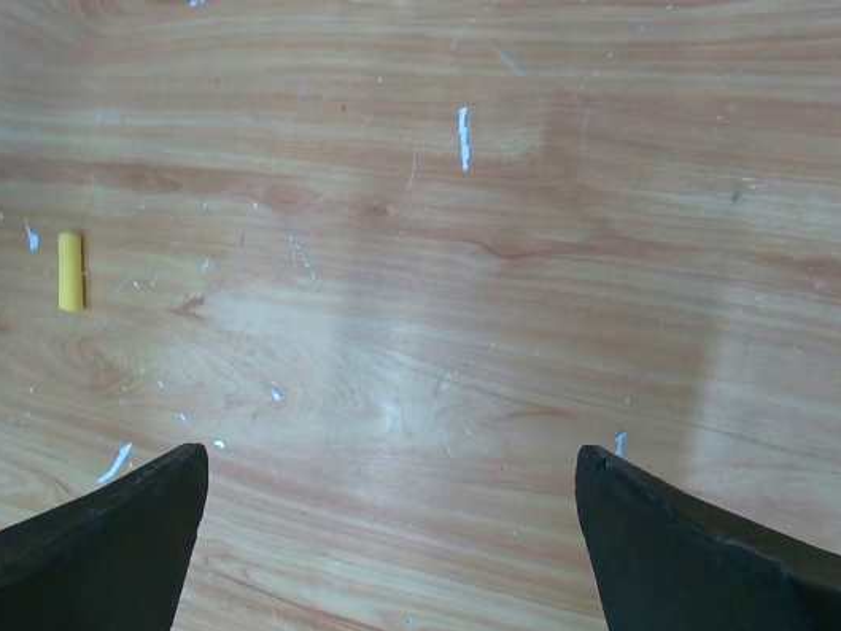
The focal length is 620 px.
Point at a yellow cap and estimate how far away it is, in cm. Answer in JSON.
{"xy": [72, 255], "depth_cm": 33.3}
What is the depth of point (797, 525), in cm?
22.7
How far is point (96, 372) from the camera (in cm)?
34.0
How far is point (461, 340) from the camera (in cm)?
26.6
